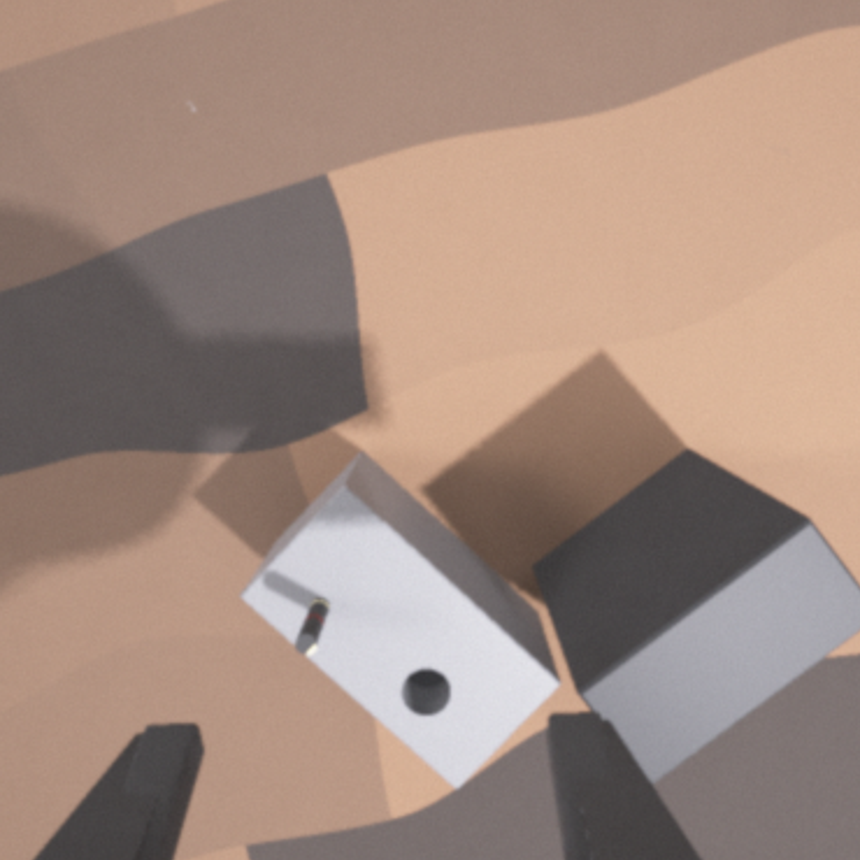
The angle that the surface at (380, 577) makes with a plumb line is 90 degrees.
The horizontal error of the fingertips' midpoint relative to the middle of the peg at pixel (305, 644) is 2.1 centimetres.
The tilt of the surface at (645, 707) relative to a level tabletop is 0 degrees.
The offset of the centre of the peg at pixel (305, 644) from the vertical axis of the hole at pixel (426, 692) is 3.3 centimetres.
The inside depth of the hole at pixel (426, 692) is 1.4 centimetres.
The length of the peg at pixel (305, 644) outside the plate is 2.1 centimetres.
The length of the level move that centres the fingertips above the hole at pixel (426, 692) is 3.1 centimetres.
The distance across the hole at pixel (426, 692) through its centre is 1.2 centimetres.
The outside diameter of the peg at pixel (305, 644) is 0.5 centimetres.
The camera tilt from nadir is 9 degrees.
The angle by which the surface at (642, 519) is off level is 90 degrees.
